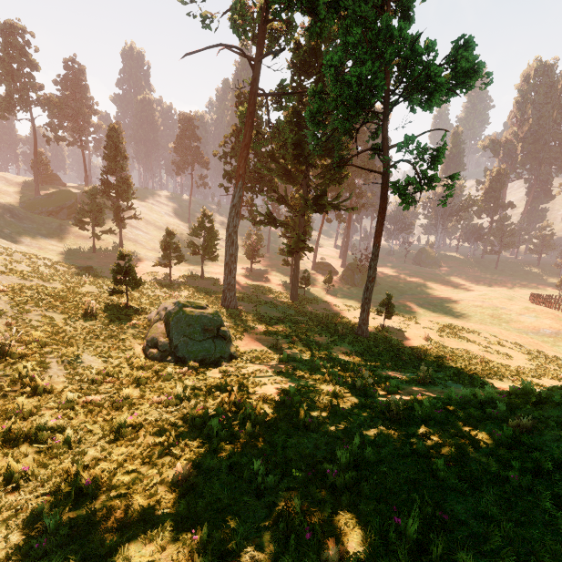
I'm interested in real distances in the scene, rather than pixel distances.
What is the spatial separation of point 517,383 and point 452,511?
16121mm

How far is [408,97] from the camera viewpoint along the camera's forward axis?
767 inches

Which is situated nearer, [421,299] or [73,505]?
[73,505]

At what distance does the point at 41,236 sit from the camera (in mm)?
38232

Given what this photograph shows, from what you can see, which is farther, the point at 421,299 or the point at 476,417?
the point at 421,299

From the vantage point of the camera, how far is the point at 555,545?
3.26 metres

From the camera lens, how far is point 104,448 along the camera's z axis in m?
6.14

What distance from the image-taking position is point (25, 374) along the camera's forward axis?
27.3ft

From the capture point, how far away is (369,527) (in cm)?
378

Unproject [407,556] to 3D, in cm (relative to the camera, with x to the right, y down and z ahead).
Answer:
(149, 325, 347)

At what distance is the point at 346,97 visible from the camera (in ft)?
59.7

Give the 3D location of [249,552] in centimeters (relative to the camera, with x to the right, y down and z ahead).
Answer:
(-41, 346, 374)

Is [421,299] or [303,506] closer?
[303,506]

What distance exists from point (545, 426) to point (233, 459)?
19.1ft

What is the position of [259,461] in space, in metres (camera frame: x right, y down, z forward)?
(-0.38, 3.10, 5.02)

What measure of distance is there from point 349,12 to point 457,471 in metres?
24.6

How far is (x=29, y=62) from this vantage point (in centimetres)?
4124

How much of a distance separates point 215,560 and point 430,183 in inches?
786

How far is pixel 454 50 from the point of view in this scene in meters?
17.0

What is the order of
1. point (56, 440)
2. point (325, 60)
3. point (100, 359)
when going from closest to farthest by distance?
point (56, 440)
point (100, 359)
point (325, 60)

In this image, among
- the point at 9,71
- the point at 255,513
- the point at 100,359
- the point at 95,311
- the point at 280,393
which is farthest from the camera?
the point at 9,71

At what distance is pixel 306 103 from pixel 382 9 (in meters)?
12.9

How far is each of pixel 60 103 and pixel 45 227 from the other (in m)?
22.0
